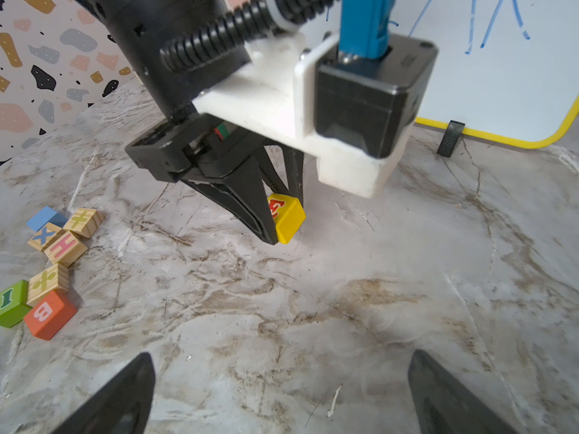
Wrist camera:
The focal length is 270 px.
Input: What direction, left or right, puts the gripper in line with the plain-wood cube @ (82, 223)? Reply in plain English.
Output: For alignment with the plain-wood cube @ (82, 223), the direction of travel is left.
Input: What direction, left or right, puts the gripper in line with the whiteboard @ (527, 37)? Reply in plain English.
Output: For alignment with the whiteboard @ (527, 37), the direction of travel is right.
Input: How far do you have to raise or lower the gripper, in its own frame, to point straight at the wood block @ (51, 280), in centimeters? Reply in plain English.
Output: The up/down offset of the wood block @ (51, 280) from the tool axis, in the gripper's own frame, is 8.2 centimeters down.
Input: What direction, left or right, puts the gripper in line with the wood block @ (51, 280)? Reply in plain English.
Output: For alignment with the wood block @ (51, 280), the direction of travel is left.
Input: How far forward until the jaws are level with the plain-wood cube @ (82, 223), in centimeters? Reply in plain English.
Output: Along the tool axis, the plain-wood cube @ (82, 223) sits beyond the tool tip by 19.8 centimeters.
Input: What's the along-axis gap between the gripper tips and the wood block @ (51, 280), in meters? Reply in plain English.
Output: Ignoring sideways offset, the wood block @ (51, 280) is ahead of the fingertips along the approach axis by 0.140 meters.
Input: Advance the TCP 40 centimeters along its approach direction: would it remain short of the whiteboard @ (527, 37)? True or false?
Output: False
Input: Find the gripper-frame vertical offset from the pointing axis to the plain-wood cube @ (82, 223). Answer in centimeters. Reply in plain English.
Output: The up/down offset of the plain-wood cube @ (82, 223) from the tool axis, in the gripper frame, is 5.6 centimeters down.
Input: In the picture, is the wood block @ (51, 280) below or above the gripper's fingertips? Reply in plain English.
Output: The wood block @ (51, 280) appears above the gripper's fingertips in the picture.
